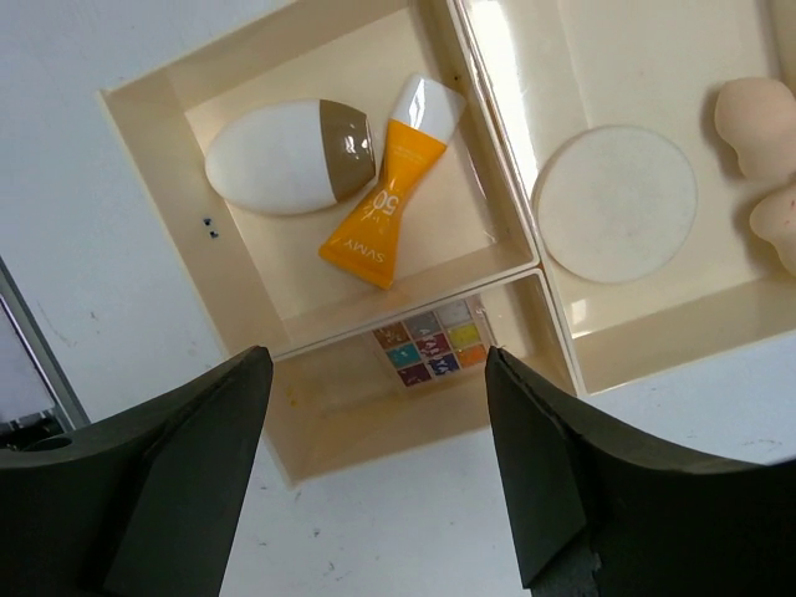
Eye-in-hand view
Q1. Euclidean distance, fingertips → the small square compact seen at (432, 342)? (Unit: millimeters) No need to be exact.
A1. 140 mm.

Q2. For the round puff seen at (613, 203), what's the left/right correction for the gripper? (Unit: millimeters) No need to be exact.
A2. Right by 126 mm.

Q3. Could you estimate how far the orange tube seen at (379, 218) is from the camera? (Unit: millimeters) No need to be exact.
A3. 266 mm.

Q4. Estimate the distance between the fingertips and the cream tray seen at (174, 212). (Unit: millimeters) No need to be exact.
A4. 158 mm.

Q5. Distance the end effector must still advance to draw even with the round puff seen at (613, 203)? (Unit: millimeters) No need to be exact.
A5. 135 mm.

